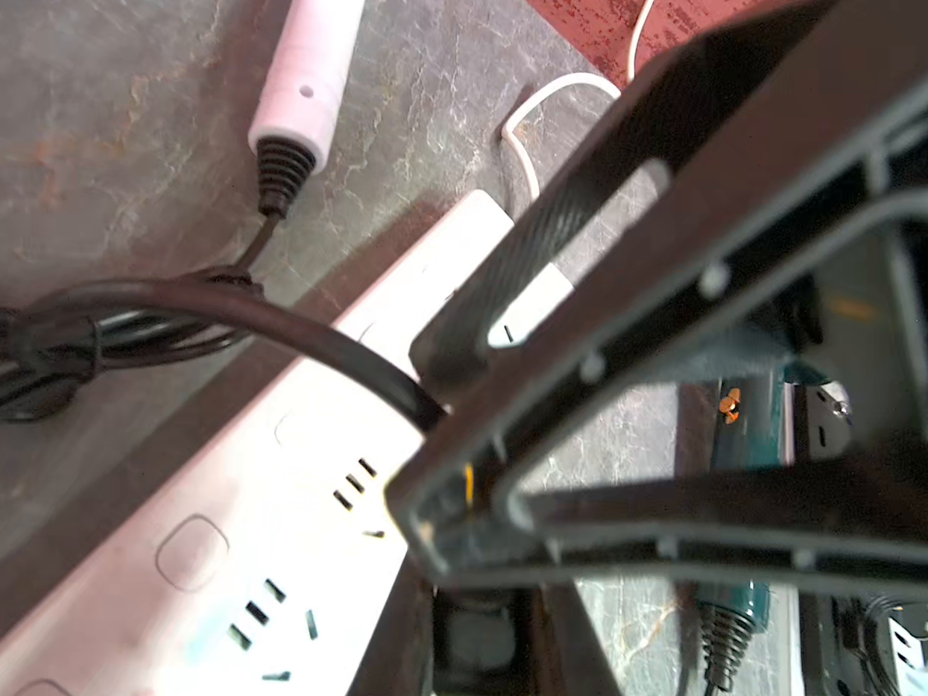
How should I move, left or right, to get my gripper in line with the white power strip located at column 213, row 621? Left
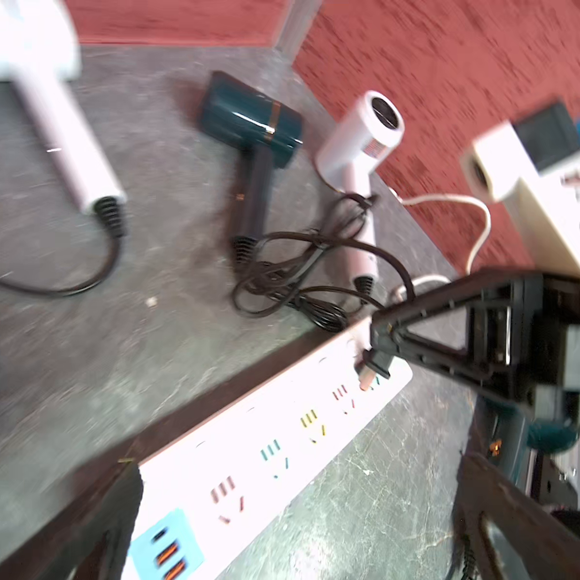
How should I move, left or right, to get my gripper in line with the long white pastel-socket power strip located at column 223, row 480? Left
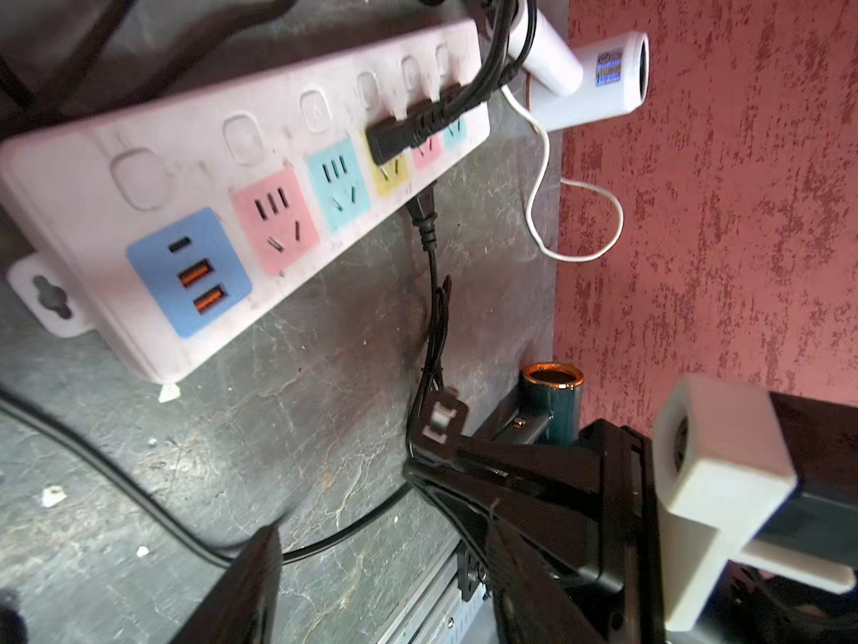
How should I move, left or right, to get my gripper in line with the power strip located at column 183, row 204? Left
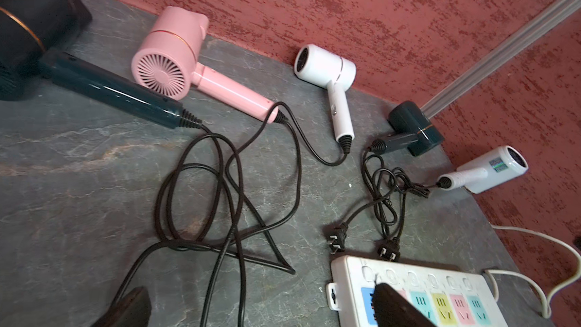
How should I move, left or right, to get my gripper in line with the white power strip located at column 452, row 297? Right
